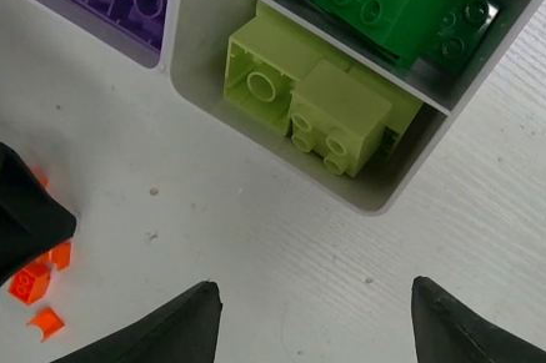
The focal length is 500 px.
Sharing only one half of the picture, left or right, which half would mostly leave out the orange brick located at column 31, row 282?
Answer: right
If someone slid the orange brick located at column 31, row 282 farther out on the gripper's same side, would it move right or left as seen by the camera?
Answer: left
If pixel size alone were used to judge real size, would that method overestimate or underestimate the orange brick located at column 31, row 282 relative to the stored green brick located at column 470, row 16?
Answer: underestimate
